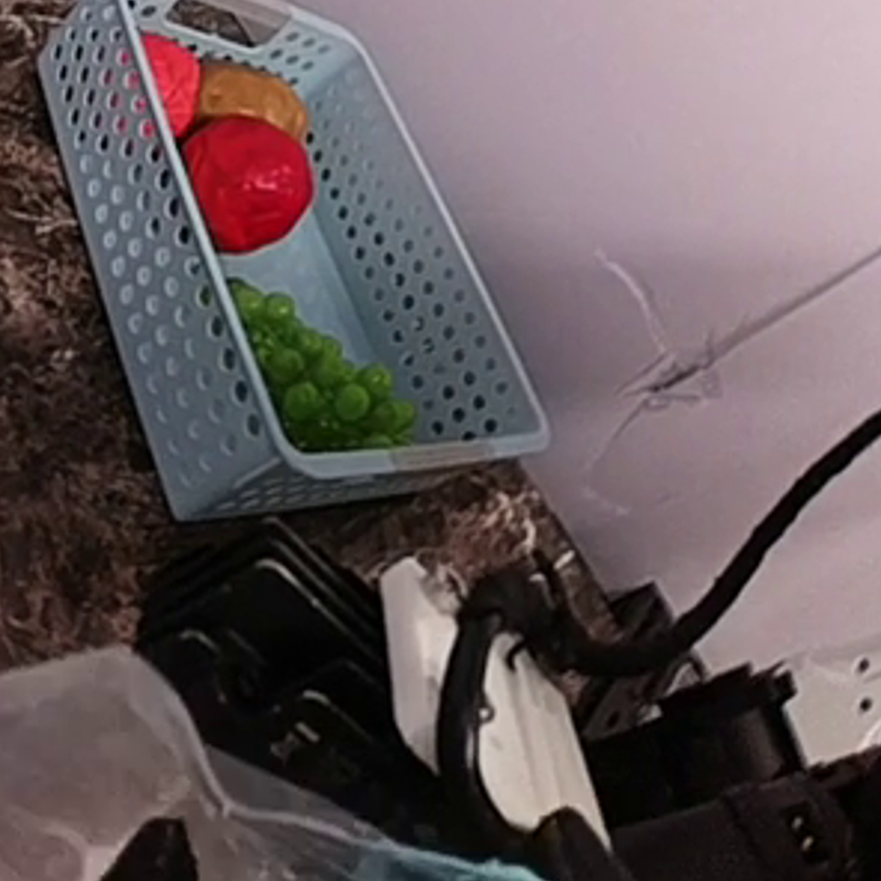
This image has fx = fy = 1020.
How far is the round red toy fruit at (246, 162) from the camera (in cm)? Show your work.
Real size ≈ 6.7 cm
Edges: (232, 118), (273, 242)
Size in pixels = √((273 − 232)² + (242 − 118)²) = 131 px
Distance = focal length × real size / size in pixels = 1020 × 6.7 / 131 = 52.2 cm
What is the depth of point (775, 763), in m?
0.419
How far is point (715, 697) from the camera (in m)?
0.449
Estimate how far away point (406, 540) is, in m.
0.542
